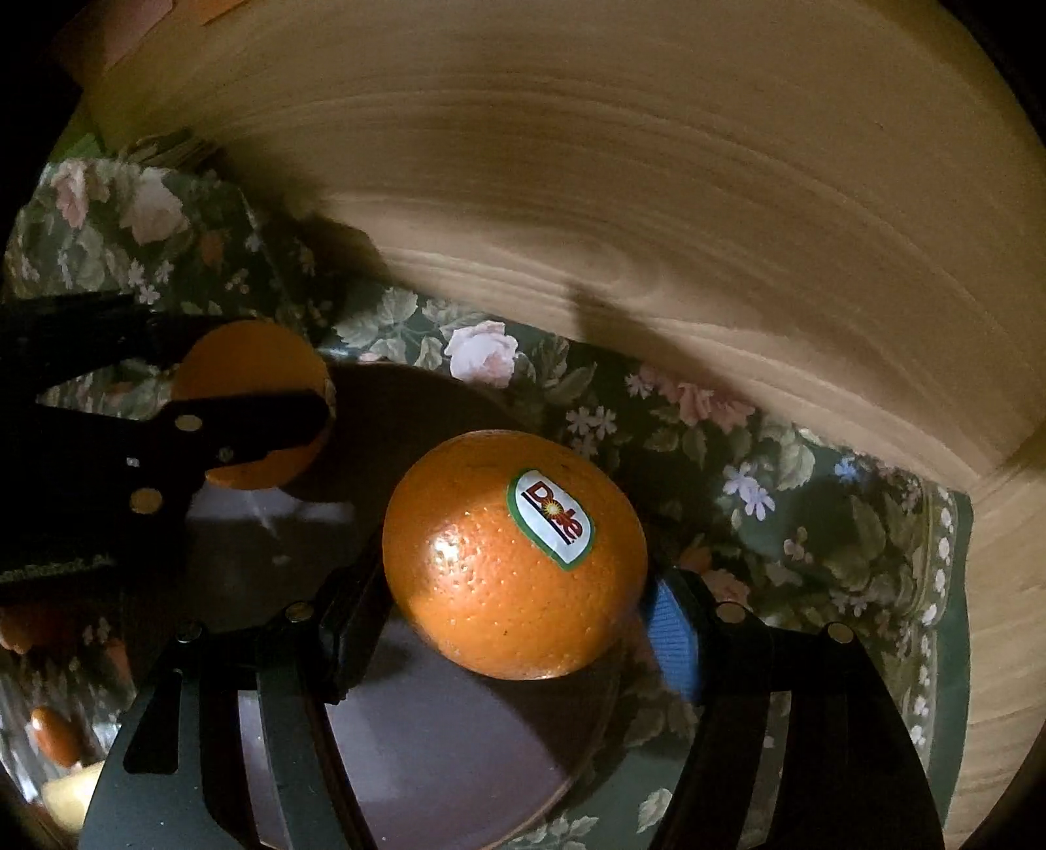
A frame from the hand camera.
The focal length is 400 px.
In terms of distance to the camera, between the floral cloth located at (x=797, y=526) and the larger orange located at (x=517, y=553) the larger belongs to the floral cloth.
The white Dole sticker has a depth from the camera of 7.7 centimeters.
The actual length of the white Dole sticker is close to 2.1 centimeters.
